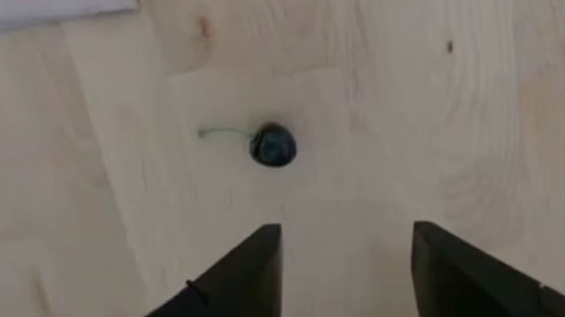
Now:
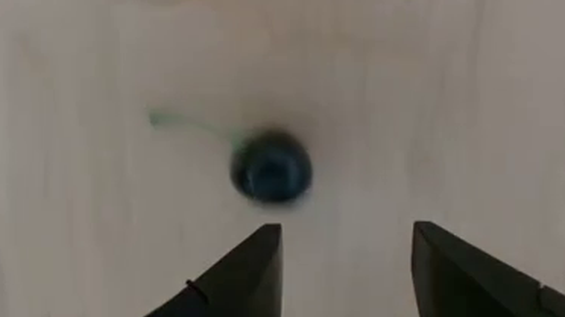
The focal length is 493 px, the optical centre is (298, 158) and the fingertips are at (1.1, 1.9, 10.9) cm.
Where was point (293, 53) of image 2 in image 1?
[270, 80]
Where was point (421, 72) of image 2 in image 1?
[342, 74]
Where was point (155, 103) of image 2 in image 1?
[199, 123]
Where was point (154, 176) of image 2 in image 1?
[207, 166]
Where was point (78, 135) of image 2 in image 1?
[159, 151]
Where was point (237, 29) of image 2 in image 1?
[236, 74]
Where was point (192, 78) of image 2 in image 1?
[217, 105]
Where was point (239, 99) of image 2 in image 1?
[246, 111]
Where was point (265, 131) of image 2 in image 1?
[264, 126]
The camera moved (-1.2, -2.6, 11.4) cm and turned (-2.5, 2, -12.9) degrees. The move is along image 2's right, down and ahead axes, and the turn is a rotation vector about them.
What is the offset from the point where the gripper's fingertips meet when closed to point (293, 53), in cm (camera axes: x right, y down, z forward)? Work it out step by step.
Same point in image 1: (270, 80)
Lens distortion: small
Without the rotation = (270, 80) rotated by (2.5, -2, 12.9) degrees = (273, 52)
Disparity in x = 273 − 293 = -20 px
Pixels from centre = 273 − 298 = -25 px
Depth = (focal length × move right − pixels from centre × move ahead) / disparity = (493 × (-1.2) − (-25) × 11.4) / (-20) = (-591.6 − (-285)) / (-20) = -306.6 / (-20) = 15.3 cm
Right of the camera = (x − centre x) × depth / focal length = (293 − 298) × 15.3 / 493 = -0.2 cm
Down from the camera = (y − centre y) × depth / focal length = (53 − 158) × 15.3 / 493 = -3.3 cm
Offset = (right, down, depth) − fingertips = (-0.2, -3.3, 15.3) − (1.1, 1.9, 10.9) = (-1.3, -5.2, 4.4) cm
Would closing now pinch that exact spot? no
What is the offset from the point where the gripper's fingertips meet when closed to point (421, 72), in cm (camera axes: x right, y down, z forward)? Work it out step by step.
Same point in image 1: (342, 74)
Lens distortion: small
Without the rotation = (342, 74) rotated by (2.5, -2, 12.9) degrees = (345, 62)
Disparity in x = 345 − 421 = -76 px
Pixels from centre = 345 − 298 = 47 px
Depth = (focal length × move right − pixels from centre × move ahead) / disparity = (493 × (-1.2) − 47 × 11.4) / (-76) = (-591.6 − 535.8) / (-76) = -1127.4 / (-76) = 14.8 cm
Right of the camera = (x − centre x) × depth / focal length = (421 − 298) × 14.8 / 493 = 3.7 cm
Down from the camera = (y − centre y) × depth / focal length = (72 − 158) × 14.8 / 493 = -2.6 cm
Offset = (right, down, depth) − fingertips = (3.7, -2.6, 14.8) − (1.1, 1.9, 10.9) = (2.6, -4.5, 3.9) cm
Would closing now pinch that exact spot? no
